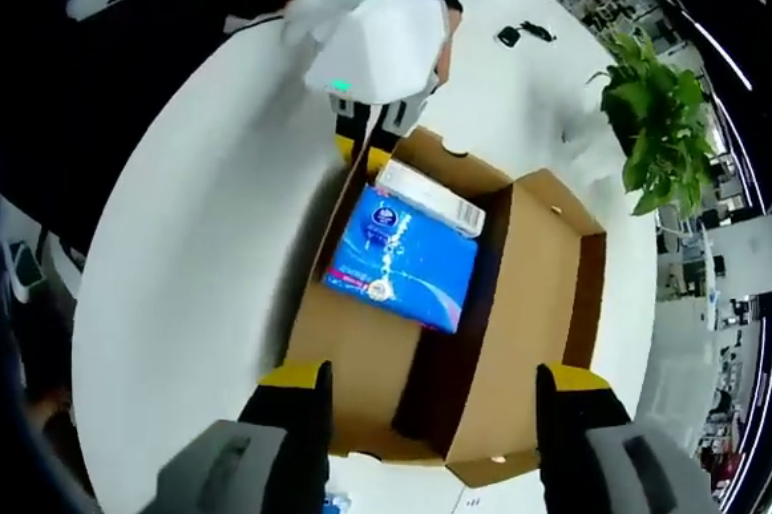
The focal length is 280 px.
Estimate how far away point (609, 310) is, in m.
0.50
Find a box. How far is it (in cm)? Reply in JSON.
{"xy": [457, 393], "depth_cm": 23.3}
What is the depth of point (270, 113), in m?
0.28
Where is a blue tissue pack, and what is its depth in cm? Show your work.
Location: (400, 260)
Edges: (387, 308), (428, 217)
Apparent size = √((428 - 387)² + (308 - 217)²) = 100 px
True size ≈ 9.5 cm
Depth = focal length × true size / apparent size = 280 × 9.5 / 100 = 26.6 cm
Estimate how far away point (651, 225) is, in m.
0.74
